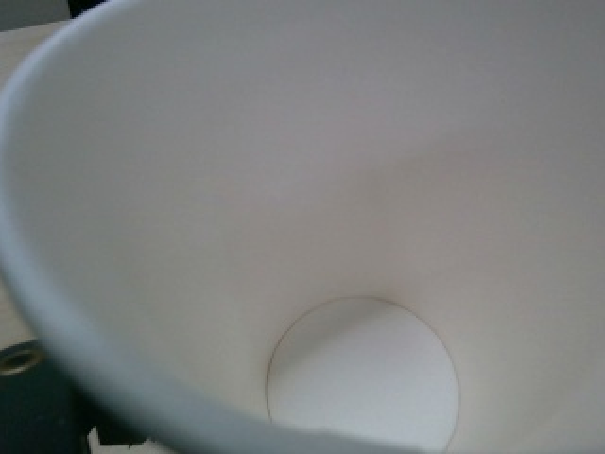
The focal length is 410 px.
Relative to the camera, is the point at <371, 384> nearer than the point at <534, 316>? no
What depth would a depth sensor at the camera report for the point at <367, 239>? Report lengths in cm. about 11.5 centimetres
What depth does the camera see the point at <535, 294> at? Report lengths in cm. about 9.1 centimetres
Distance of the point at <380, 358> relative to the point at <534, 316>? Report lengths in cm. about 4.5 centimetres
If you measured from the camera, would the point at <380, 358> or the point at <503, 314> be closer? the point at <503, 314>
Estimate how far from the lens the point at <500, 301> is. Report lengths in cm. about 9.9 centimetres
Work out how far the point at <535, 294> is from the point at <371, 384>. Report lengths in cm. about 5.2 centimetres
